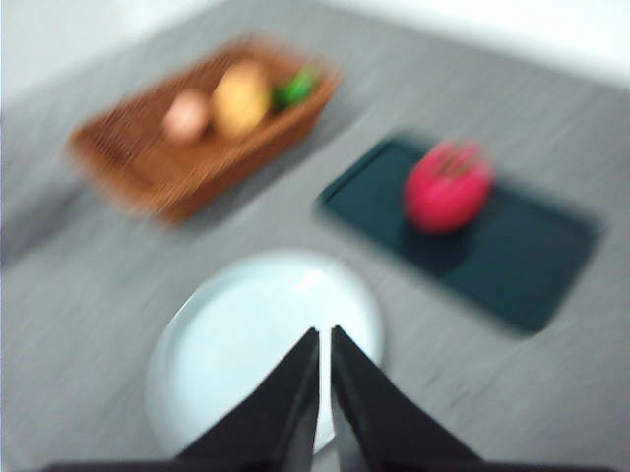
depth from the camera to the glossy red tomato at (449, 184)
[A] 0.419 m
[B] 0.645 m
A
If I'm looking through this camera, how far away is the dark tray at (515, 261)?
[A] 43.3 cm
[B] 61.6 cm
A
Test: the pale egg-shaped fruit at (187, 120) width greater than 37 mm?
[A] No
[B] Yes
B
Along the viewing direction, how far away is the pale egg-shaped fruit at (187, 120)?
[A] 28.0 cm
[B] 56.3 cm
B
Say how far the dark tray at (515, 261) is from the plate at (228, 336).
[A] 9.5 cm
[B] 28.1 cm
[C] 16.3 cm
B
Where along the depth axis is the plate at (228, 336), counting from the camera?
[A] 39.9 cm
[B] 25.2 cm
A
